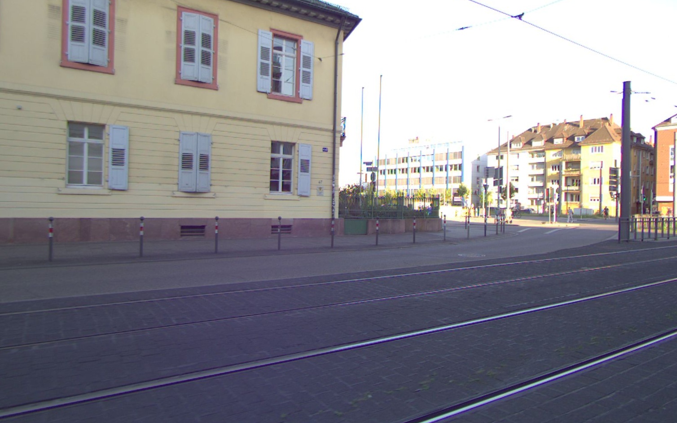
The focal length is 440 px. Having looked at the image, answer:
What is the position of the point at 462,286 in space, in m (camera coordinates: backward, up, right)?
(-7.50, -1.20, 2.06)

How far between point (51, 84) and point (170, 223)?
546 centimetres

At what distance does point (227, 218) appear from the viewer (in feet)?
53.3

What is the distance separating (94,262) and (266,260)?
3.98 metres

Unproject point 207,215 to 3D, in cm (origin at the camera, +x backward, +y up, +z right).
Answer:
(-1582, -12, -477)

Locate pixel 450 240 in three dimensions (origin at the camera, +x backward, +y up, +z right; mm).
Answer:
(-17429, -1087, 4341)

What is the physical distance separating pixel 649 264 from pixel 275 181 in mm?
14905

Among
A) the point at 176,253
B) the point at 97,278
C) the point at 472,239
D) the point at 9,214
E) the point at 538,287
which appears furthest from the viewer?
the point at 472,239

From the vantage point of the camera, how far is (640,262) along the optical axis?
11.0m

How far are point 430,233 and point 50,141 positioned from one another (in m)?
15.0

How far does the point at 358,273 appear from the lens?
8664mm

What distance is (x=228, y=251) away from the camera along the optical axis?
40.2 ft

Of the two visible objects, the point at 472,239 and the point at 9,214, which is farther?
the point at 472,239

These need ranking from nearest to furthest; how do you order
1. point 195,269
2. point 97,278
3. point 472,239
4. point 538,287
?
point 538,287, point 97,278, point 195,269, point 472,239

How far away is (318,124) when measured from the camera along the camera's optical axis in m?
18.2

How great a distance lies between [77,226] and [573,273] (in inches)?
537

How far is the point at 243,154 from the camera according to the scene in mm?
16533

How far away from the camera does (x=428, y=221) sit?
22676mm

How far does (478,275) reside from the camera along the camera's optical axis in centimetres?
887

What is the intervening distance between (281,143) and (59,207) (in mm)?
10327

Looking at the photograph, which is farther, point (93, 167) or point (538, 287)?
point (93, 167)

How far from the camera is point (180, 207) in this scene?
50.2 feet

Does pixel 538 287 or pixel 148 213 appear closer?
pixel 538 287
